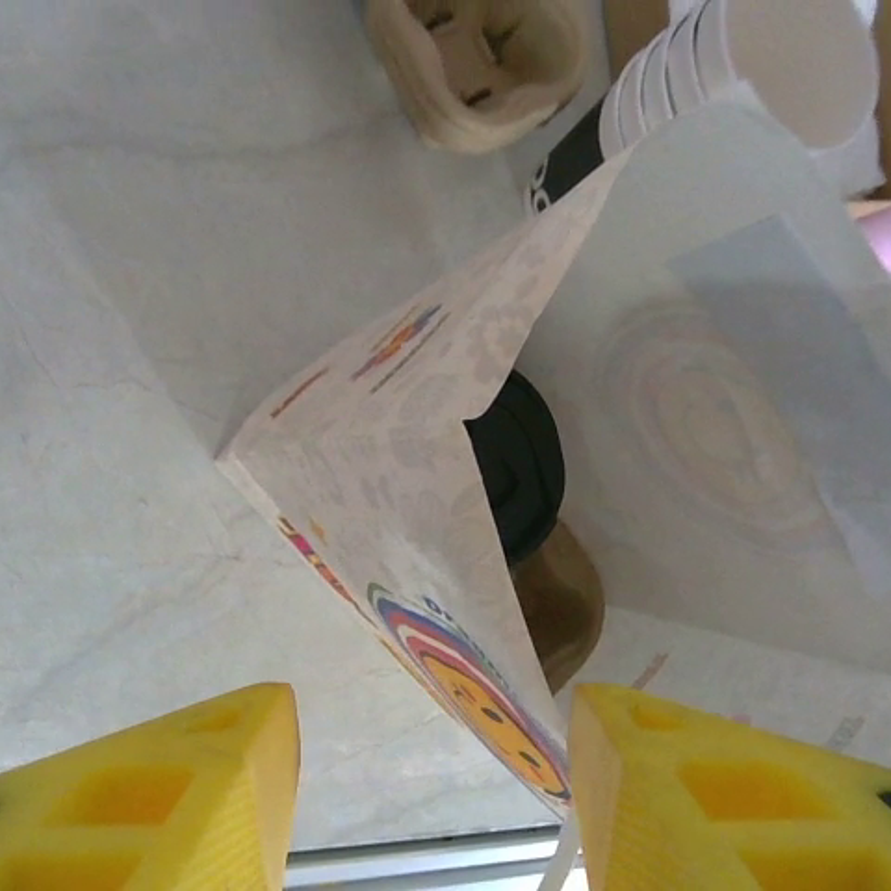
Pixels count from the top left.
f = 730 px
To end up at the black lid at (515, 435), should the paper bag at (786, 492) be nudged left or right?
left
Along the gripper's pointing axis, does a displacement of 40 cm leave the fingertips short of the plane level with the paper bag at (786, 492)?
no
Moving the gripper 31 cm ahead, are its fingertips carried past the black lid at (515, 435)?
yes
